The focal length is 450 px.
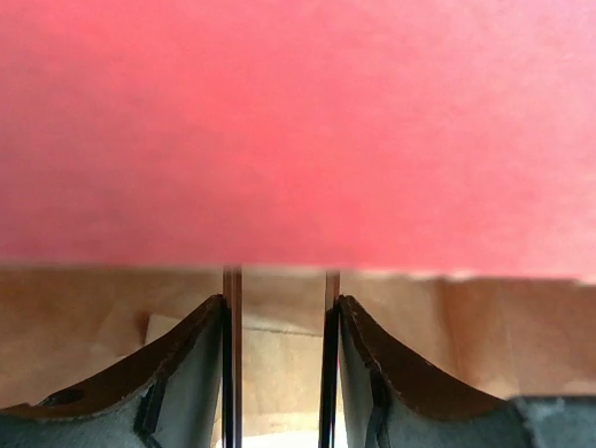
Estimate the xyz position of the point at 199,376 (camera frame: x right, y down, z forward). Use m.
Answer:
(-0.022, 0.034, 0.100)

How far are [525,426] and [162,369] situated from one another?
2.76 inches

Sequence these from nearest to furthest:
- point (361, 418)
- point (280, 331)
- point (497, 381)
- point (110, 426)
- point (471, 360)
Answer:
point (110, 426) < point (361, 418) < point (280, 331) < point (497, 381) < point (471, 360)

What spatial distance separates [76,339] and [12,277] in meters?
0.032

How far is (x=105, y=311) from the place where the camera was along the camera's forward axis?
177 millimetres

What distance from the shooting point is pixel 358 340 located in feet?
0.336

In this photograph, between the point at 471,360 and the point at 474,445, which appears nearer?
the point at 474,445

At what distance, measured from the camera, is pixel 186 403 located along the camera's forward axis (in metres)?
0.089

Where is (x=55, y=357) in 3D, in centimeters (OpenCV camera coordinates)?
(-8.7, 4.8, 16.2)

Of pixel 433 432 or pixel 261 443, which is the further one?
pixel 261 443

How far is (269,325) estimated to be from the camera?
23.5cm

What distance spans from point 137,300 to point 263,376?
77 mm

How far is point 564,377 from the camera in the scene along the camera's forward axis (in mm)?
253

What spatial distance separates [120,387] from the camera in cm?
7.7

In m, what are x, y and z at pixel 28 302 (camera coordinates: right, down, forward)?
(-0.095, 0.028, 0.159)

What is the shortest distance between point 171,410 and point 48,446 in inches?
1.40

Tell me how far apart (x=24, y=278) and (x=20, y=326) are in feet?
0.055

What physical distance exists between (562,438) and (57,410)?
0.062 meters

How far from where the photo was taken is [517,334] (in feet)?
0.932

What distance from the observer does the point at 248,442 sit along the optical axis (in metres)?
0.211

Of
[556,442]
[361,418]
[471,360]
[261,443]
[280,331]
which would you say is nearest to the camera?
[556,442]

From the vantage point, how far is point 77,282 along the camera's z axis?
0.566 feet
